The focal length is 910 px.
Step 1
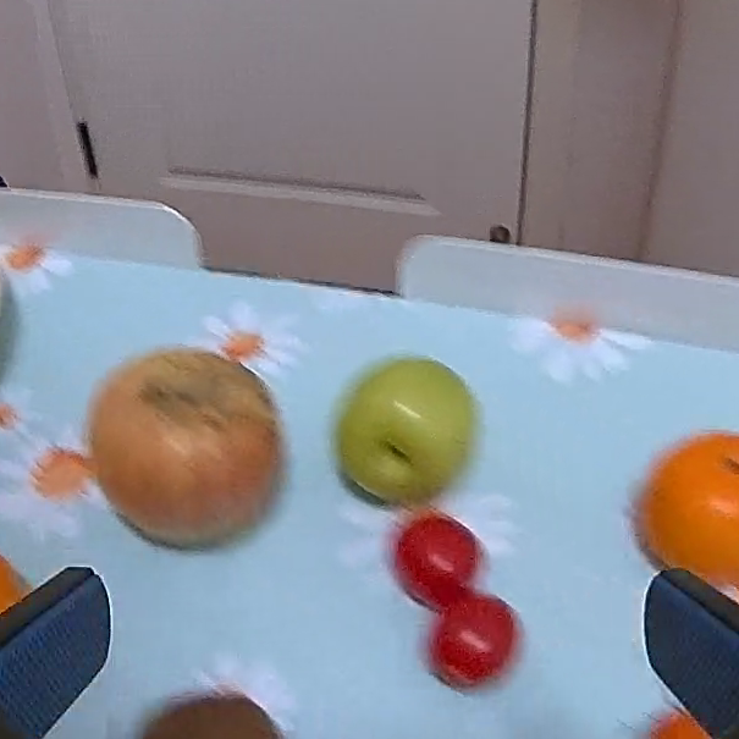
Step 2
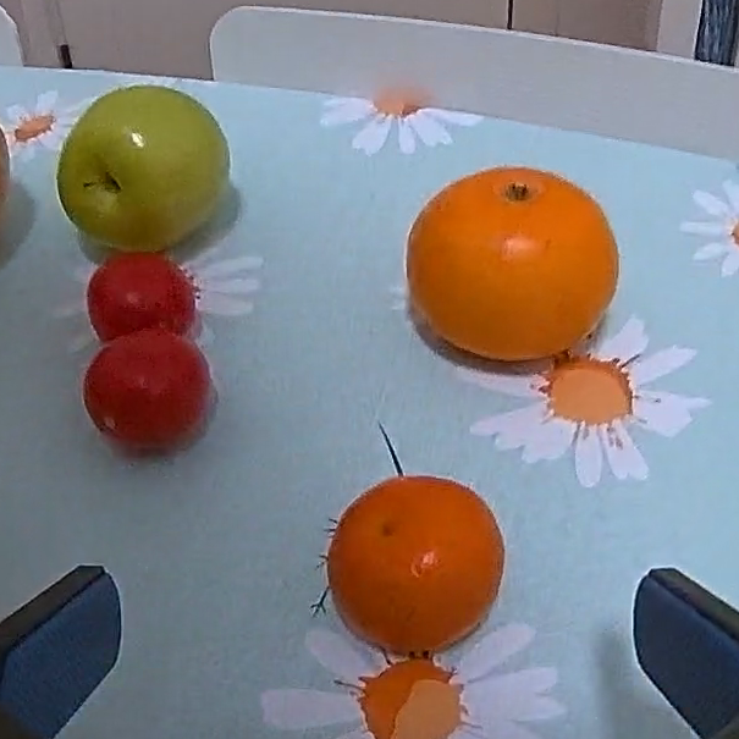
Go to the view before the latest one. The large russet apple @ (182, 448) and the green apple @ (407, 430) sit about 8.0 cm from each other.
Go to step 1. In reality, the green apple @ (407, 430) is 5.1 cm wide.
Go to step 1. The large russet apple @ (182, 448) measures 7.1 cm across.
